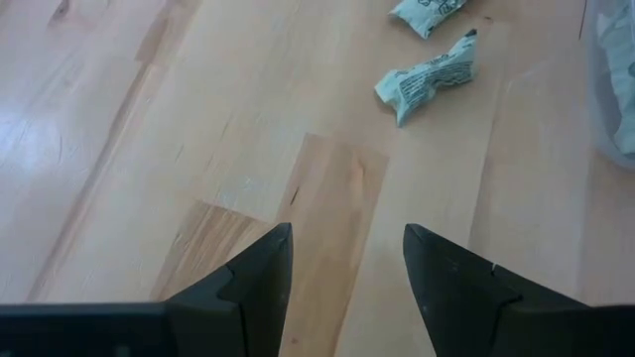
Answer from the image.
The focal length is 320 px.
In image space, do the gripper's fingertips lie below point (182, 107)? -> Yes.
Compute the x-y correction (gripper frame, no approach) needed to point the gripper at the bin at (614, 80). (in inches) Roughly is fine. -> The gripper should go 5 inches right and 2 inches up.
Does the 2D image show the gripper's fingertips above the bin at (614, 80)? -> No.
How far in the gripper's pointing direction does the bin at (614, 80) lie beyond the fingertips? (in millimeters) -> The bin at (614, 80) is 68 millimeters ahead.
